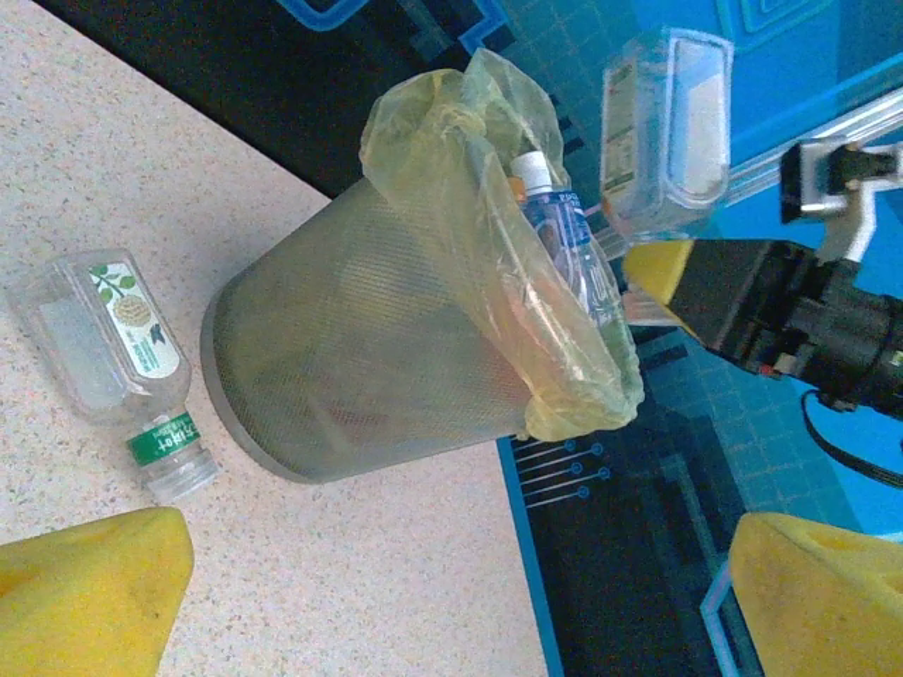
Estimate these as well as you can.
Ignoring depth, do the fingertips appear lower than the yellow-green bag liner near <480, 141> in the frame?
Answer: yes
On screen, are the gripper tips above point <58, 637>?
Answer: yes
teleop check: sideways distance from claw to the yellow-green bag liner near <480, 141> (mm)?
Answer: right 10 millimeters
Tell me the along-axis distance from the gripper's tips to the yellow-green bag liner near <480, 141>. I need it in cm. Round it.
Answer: 26 centimeters
